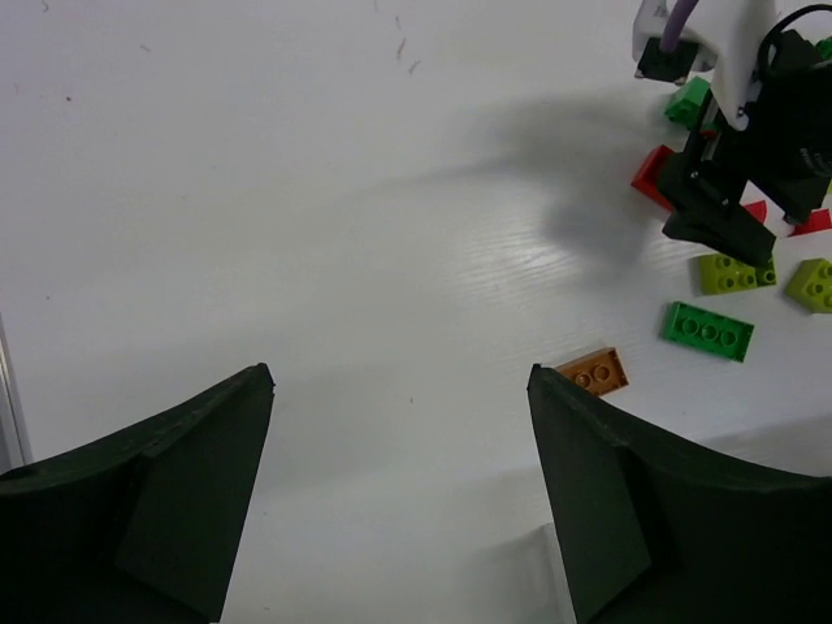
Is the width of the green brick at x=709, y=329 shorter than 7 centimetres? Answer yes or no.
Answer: Yes
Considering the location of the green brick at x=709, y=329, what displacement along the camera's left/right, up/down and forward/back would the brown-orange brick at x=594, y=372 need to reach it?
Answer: Right by 9.2 centimetres, up by 3.3 centimetres and forward by 0.5 centimetres
